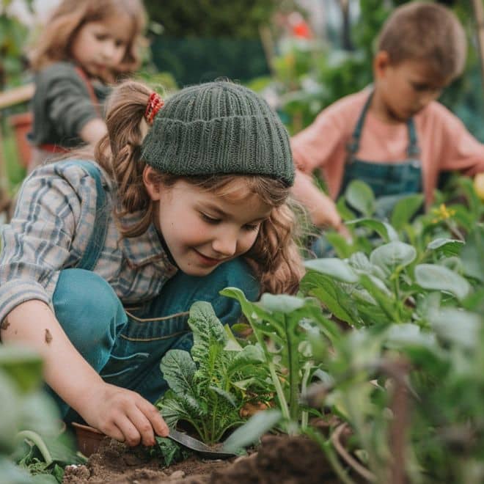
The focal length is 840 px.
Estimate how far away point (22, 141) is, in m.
4.625
